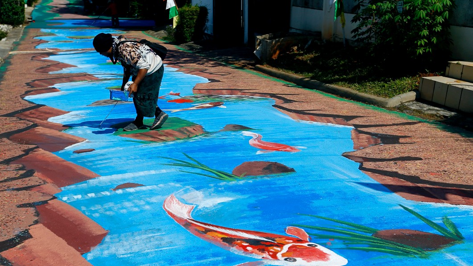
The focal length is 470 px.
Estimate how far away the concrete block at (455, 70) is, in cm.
819.5
